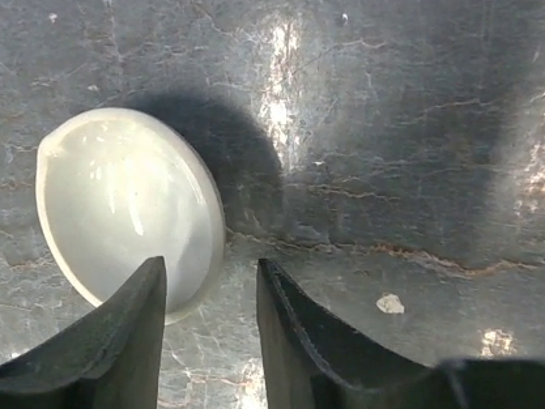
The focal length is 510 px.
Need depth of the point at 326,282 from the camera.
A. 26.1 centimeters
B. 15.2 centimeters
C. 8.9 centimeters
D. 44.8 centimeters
B
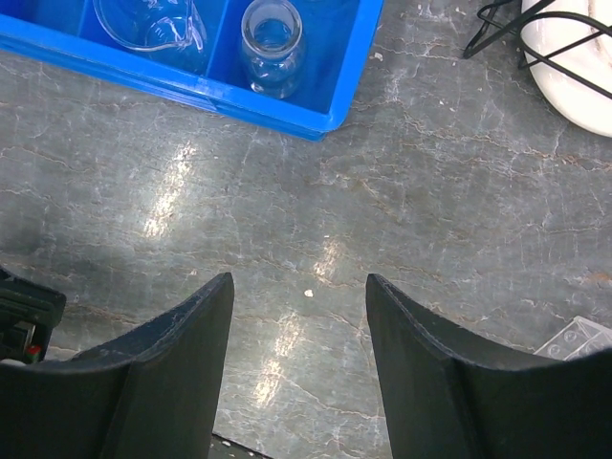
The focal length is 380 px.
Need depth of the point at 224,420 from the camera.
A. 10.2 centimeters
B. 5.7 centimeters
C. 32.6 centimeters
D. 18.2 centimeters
C
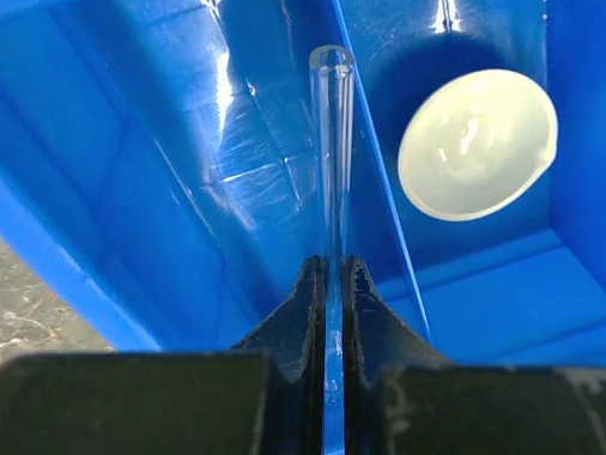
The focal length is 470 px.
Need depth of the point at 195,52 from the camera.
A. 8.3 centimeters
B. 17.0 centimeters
B
